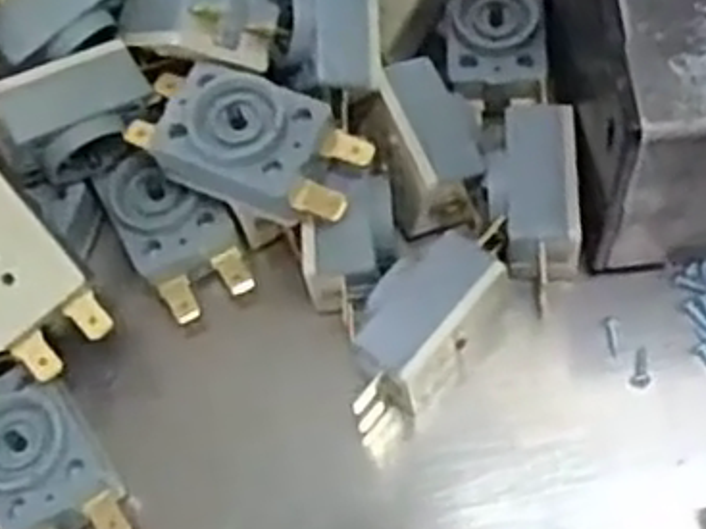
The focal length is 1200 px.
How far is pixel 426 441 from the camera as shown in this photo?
29.5 cm

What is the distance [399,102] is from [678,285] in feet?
0.274

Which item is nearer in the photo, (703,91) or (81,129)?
(703,91)

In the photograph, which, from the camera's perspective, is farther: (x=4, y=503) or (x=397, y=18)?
(x=397, y=18)

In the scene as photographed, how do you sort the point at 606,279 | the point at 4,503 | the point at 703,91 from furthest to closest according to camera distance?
the point at 606,279 → the point at 4,503 → the point at 703,91

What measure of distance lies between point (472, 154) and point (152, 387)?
0.100 meters

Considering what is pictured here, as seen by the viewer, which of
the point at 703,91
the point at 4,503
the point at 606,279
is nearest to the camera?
the point at 703,91

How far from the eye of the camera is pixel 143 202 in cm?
30.3

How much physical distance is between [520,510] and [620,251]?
0.227 feet

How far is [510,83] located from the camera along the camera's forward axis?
311mm

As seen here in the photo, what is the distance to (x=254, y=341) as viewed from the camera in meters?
0.314

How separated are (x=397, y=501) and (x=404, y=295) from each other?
0.049m

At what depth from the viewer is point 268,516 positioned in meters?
0.294

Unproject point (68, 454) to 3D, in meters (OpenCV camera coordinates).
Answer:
(-0.064, 0.043, 0.279)

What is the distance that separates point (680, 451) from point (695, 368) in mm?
21

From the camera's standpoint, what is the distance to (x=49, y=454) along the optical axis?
27.9 centimetres

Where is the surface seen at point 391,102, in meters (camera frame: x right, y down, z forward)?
(0.010, -0.040, 0.295)

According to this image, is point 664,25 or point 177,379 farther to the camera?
point 177,379

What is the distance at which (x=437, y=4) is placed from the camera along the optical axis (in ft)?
1.043

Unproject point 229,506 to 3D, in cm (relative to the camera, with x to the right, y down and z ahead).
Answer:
(-3.0, 5.8, 29.8)

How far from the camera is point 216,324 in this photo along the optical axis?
31.8 cm

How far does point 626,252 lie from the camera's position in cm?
30.2

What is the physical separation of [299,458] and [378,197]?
0.219ft
